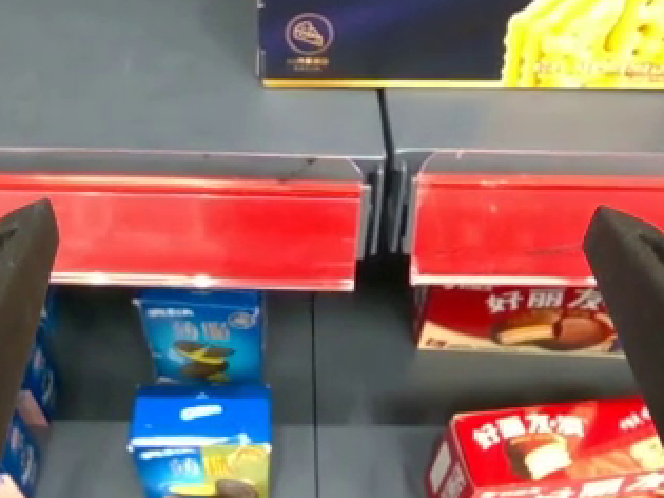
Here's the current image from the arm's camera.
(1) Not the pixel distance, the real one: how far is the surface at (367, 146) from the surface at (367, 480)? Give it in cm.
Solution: Just about 39.8 centimeters.
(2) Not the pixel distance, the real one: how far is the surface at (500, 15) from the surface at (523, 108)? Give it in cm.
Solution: Just about 3.4 centimeters.
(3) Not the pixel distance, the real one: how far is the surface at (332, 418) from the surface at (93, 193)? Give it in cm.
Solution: Just about 40.9 centimeters.
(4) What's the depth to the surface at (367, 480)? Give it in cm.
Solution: Maybe 56.6 centimeters.
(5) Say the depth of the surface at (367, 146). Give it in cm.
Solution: Somewhere near 23.6 centimeters.
